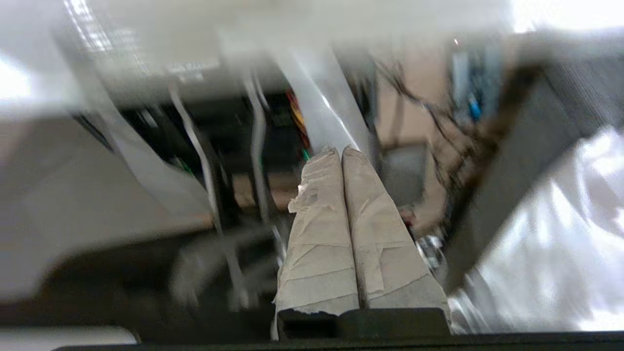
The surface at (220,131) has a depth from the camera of 61 centimeters.
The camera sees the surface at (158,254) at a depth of 32 centimeters.
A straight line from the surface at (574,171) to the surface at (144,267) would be 63 centimeters long.
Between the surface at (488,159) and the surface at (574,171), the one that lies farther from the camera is the surface at (488,159).
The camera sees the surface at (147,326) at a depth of 22 centimeters.
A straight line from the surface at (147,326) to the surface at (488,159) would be 90 centimeters long.
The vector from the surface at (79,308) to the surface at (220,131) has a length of 42 centimeters.
